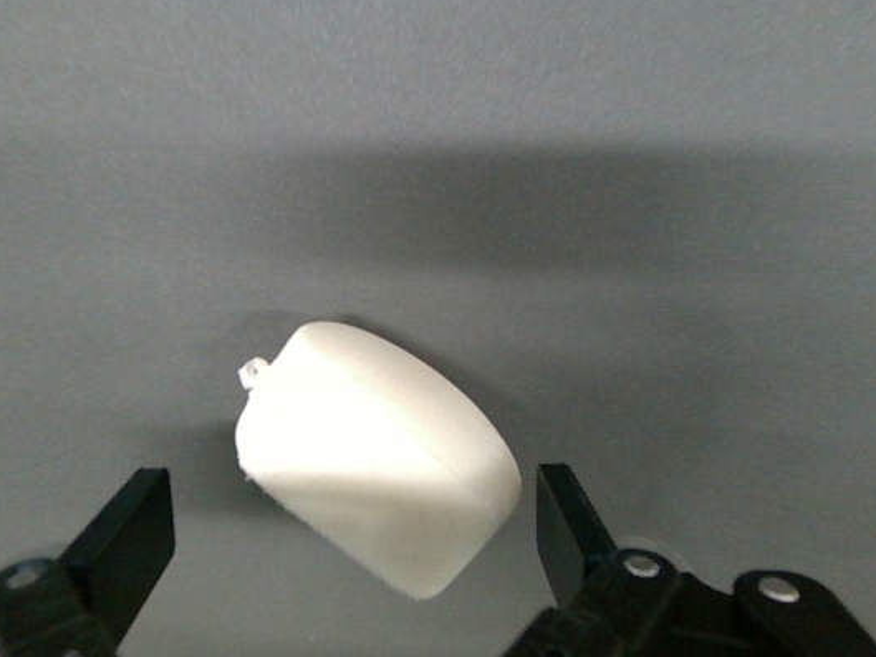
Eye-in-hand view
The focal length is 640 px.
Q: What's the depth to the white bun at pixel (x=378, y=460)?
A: Approximately 136 millimeters
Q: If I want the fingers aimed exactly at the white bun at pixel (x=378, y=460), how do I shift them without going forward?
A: Right 6 millimeters / up 23 millimeters
